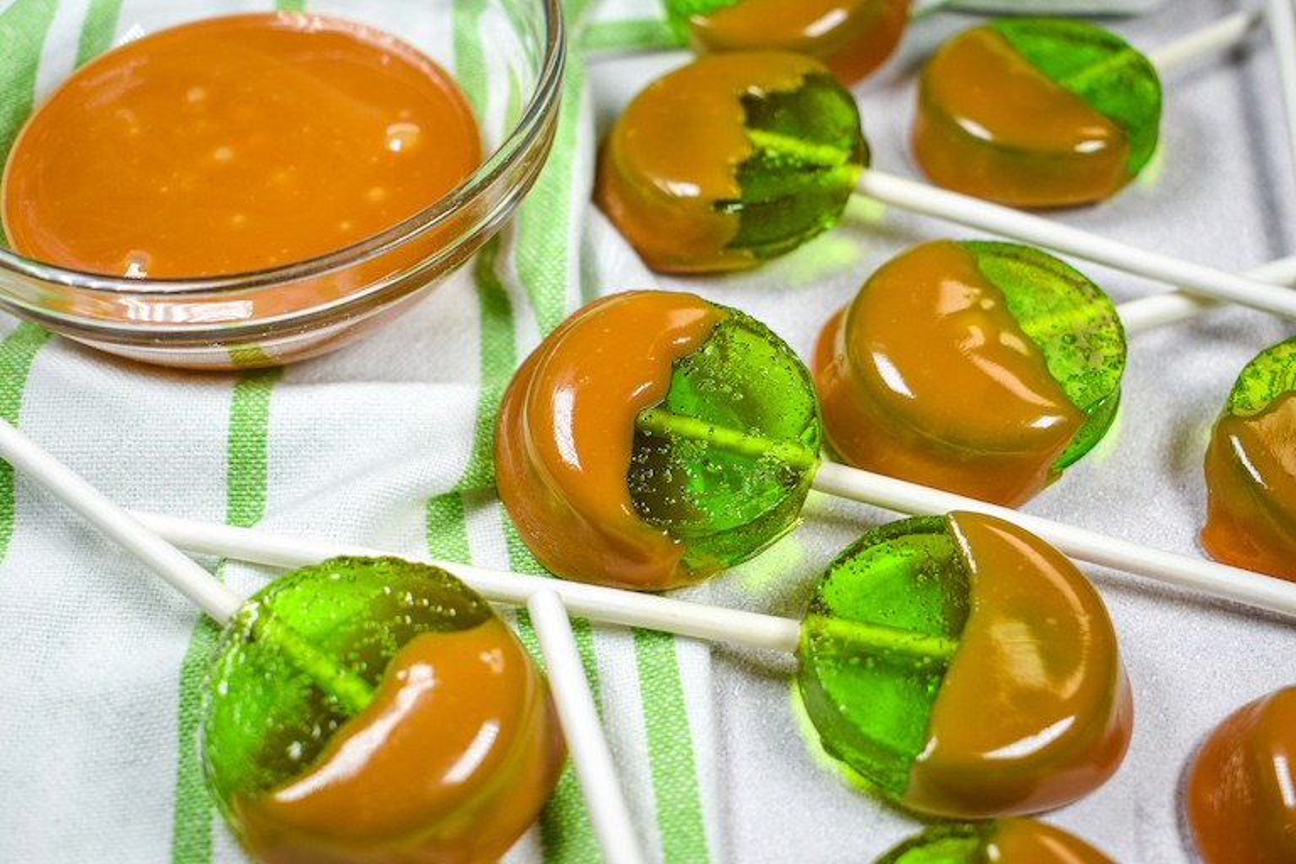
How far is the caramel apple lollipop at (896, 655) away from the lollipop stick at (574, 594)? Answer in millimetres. around 40 mm
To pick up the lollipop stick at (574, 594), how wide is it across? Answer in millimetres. around 3 mm
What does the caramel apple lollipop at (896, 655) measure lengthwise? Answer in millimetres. around 118 mm
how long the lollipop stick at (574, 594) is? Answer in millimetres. around 101 mm
